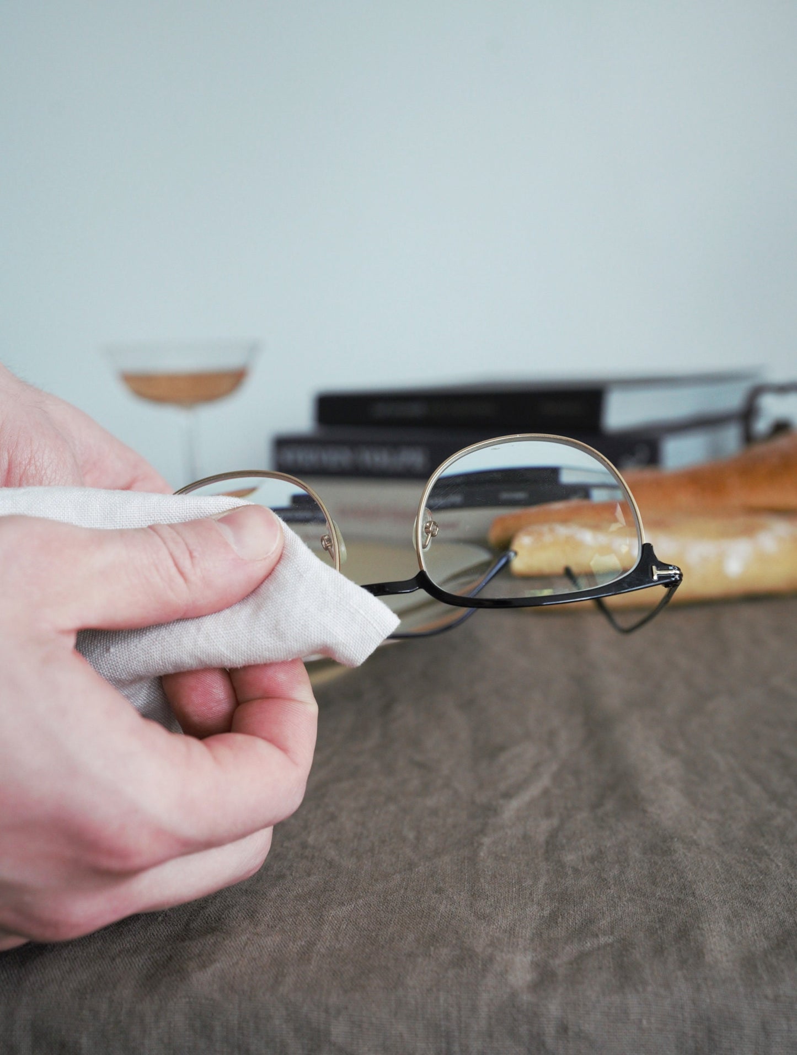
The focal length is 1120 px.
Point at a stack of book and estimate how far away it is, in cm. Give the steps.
Location: (454, 418)
Endpoints: (272, 460), (745, 401)
Span in the image = √((745 − 272)² + (460 − 401)²) = 477 px
True span ≈ 21.8 cm
Depth = focal length × true span / span in the image = 1120 × 21.8 / 477 = 51.2 cm
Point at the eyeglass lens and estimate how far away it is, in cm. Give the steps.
Location: (529, 522)
Endpoints: (421, 524), (637, 520)
Span in the image = √((637 − 421)² + (524 − 520)²) = 216 px
True span ≈ 5.6 cm
Depth = focal length × true span / span in the image = 1120 × 5.6 / 216 = 29.0 cm
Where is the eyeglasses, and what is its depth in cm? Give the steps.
Location: (476, 535)
Endpoints: (176, 493), (679, 569)
Span in the image = √((679 − 176)² + (569 − 493)²) = 509 px
True span ≈ 13.2 cm
Depth = focal length × true span / span in the image = 1120 × 13.2 / 509 = 29.0 cm
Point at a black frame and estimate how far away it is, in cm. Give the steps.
Location: (471, 601)
Endpoints: (175, 492), (682, 580)
Span in the image = √((682 − 175)² + (580 − 492)²) = 515 px
True span ≈ 12.0 cm
Depth = focal length × true span / span in the image = 1120 × 12.0 / 515 = 26.1 cm
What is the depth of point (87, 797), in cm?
20.4
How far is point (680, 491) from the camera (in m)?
0.429
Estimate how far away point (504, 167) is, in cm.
68.5
